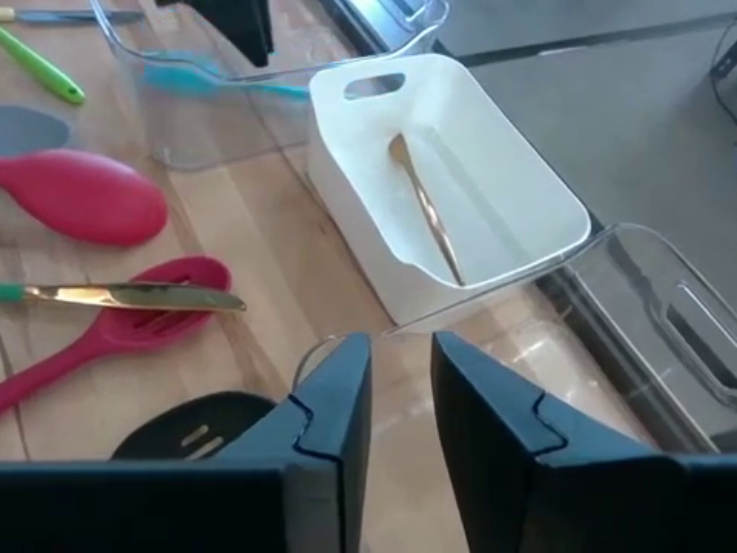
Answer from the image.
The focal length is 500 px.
Could you estimate how far the gold utensil seen at (427, 208) is from the camera in centimeters?
Answer: About 38 cm.
Could you estimate how far the surface at (330, 269) is from the camera in centimeters?
Answer: About 37 cm.
Could you estimate how far the surface at (412, 429) is from the camera in centimeters?
Answer: About 32 cm.
Could you estimate how far the white tray seen at (550, 201) is from the camera in centimeters?
Answer: About 36 cm.
Could you estimate how far the surface at (647, 109) is from the camera in centimeters?
Answer: About 220 cm.
Could you estimate how far the surface at (79, 155) is from the camera in centimeters?
Answer: About 33 cm.
